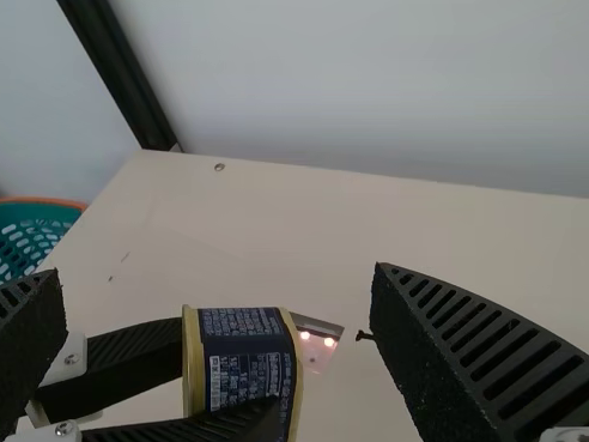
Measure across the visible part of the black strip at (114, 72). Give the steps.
Actual size ≈ 5.4 cm
Opposite edges: (103, 79), (136, 60)
Size in pixels = √((136 − 103)² + (79 − 60)²) = 38 px
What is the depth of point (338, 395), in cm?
40.5
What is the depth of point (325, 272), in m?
0.487
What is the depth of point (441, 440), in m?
0.087
